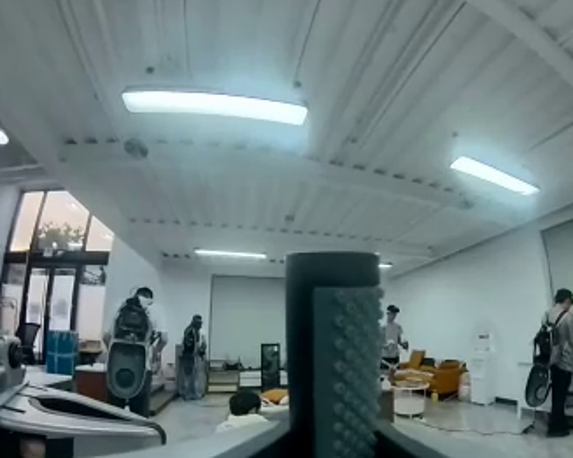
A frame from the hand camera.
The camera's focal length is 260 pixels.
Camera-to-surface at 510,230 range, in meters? Looks like 3.23 meters.
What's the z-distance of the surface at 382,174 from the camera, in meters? Around 2.81 meters.
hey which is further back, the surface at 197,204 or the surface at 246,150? the surface at 197,204
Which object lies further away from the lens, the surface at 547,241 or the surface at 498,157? The surface at 547,241 is further.
